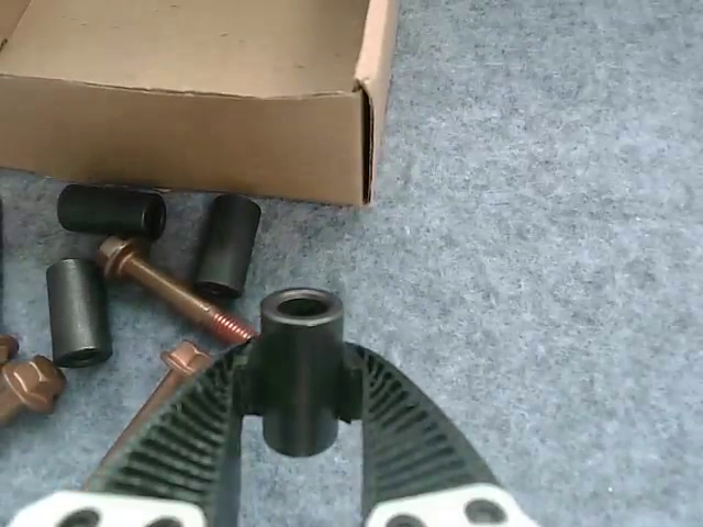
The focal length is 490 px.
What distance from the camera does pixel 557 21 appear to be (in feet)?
0.752

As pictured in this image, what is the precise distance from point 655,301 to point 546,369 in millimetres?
47

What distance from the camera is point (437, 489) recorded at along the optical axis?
0.080 metres

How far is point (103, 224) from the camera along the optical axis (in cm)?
18.0

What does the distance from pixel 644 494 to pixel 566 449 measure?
25mm

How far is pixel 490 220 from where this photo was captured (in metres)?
0.189

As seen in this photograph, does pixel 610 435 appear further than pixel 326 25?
No

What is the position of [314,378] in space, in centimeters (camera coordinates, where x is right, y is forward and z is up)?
(-1.0, 10.9, -2.5)

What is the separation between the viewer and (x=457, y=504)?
7.4 centimetres

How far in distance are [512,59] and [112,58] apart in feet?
0.591

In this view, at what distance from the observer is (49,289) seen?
17.0 cm

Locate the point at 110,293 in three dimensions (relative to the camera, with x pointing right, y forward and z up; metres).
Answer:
(-0.092, 0.185, -0.011)

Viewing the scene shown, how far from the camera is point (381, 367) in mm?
113

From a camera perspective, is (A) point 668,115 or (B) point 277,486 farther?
(A) point 668,115

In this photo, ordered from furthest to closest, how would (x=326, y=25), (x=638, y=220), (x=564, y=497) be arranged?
(x=326, y=25) → (x=638, y=220) → (x=564, y=497)

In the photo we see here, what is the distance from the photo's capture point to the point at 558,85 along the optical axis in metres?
0.214

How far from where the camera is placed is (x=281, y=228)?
0.190 meters

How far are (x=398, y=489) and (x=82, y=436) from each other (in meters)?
0.131

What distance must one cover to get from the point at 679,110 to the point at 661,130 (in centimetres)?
1.4

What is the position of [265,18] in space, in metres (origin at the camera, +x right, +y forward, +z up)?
(-0.044, 0.232, 0.115)

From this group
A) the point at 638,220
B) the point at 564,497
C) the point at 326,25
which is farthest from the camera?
the point at 326,25

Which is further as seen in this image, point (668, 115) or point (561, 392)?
point (668, 115)

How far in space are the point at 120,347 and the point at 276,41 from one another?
0.148 m
